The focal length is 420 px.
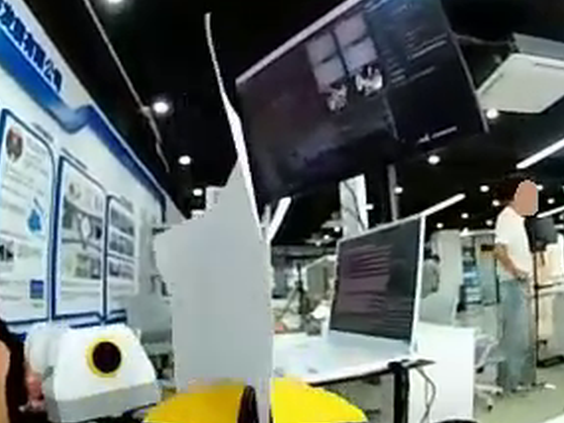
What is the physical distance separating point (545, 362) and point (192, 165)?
475.9 centimetres

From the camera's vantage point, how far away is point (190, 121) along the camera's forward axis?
13.355 feet

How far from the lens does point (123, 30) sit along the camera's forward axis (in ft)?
8.773

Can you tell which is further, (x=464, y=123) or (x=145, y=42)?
(x=145, y=42)

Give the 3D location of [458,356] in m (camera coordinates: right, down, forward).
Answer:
(0.852, 0.701, 1.794)

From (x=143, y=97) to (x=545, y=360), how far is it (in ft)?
16.065

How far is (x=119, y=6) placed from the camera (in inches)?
95.23

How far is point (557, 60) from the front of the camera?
248.5 cm

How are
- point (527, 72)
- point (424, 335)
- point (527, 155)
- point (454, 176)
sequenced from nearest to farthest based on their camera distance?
1. point (424, 335)
2. point (527, 72)
3. point (527, 155)
4. point (454, 176)

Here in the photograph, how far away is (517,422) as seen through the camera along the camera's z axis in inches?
89.62

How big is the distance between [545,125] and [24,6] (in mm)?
4923

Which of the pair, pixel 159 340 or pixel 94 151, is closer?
pixel 94 151

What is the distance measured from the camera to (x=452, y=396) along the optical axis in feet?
5.772

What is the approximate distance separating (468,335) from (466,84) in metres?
1.565

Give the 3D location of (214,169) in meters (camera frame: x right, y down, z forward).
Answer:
(-0.849, -0.538, 5.213)

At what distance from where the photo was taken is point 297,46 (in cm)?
88.2

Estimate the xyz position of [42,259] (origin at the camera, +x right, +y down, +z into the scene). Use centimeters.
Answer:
(-135.2, 29.0, 208.0)

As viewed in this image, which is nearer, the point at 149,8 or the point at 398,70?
the point at 398,70

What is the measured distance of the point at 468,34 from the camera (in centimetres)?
273.9

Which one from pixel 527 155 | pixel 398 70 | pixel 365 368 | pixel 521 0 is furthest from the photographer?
pixel 527 155

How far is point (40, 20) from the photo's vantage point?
6.527ft

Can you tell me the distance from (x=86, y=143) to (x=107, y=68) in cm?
64.8

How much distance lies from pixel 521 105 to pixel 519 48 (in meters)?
0.838
